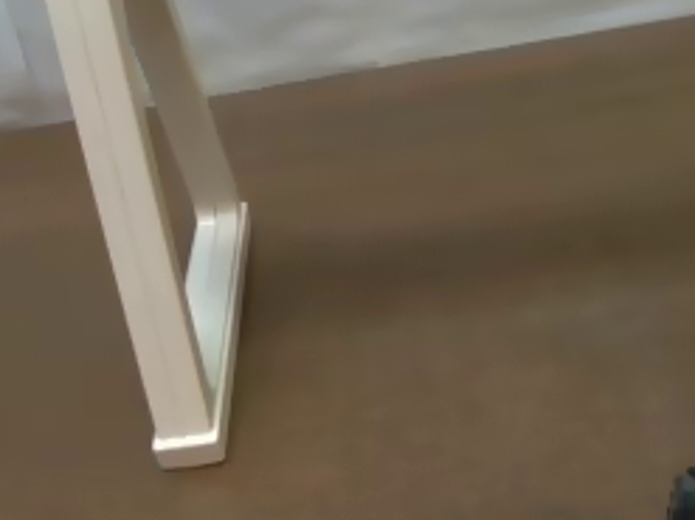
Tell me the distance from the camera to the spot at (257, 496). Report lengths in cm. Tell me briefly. Close to 32.8 cm.
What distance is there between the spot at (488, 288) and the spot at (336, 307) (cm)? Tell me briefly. Just about 6.6 cm.
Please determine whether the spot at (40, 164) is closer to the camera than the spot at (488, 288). no
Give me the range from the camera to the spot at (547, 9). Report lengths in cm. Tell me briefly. Approximately 59.8 cm.
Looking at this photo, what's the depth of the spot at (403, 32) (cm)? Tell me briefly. Looks like 60.5 cm.
